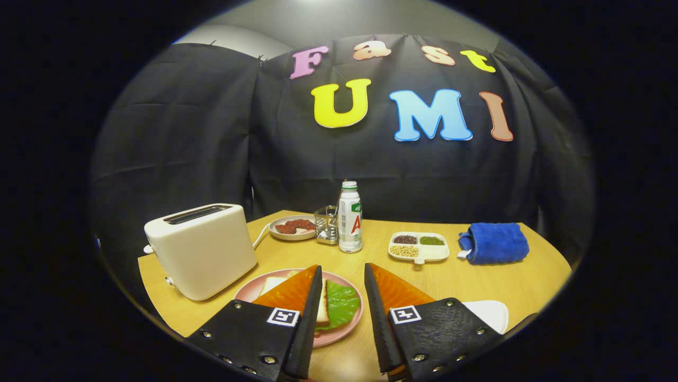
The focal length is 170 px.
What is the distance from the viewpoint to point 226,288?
21.6 centimetres

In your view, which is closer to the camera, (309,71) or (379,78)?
(379,78)

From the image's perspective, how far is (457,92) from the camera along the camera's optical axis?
0.511 metres

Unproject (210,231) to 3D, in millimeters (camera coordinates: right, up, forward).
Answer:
(-215, -70, 203)

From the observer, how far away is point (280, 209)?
87.4 centimetres

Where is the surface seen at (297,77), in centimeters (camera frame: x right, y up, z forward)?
(-27.5, 79.5, 75.6)

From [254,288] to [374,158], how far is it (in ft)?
2.169

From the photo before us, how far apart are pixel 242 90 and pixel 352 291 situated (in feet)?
4.096

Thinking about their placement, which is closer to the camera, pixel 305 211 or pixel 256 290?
pixel 256 290

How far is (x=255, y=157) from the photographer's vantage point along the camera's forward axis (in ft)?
2.876

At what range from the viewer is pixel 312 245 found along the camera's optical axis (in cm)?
44.7

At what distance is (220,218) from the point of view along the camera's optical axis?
0.226 meters

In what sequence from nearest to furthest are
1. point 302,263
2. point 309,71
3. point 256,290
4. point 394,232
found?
point 256,290 < point 302,263 < point 394,232 < point 309,71

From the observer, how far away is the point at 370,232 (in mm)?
541

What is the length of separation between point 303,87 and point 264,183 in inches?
26.12

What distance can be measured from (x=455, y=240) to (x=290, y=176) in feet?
2.552

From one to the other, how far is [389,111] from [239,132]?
2.722 ft

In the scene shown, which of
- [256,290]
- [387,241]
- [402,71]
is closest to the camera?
[256,290]

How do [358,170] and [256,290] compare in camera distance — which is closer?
[256,290]

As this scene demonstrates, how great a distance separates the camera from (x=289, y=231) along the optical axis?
1.623 feet

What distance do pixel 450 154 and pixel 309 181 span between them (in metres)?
0.649

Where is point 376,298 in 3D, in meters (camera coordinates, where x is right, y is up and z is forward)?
(0.020, -0.074, 0.084)

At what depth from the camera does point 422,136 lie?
24.35 inches
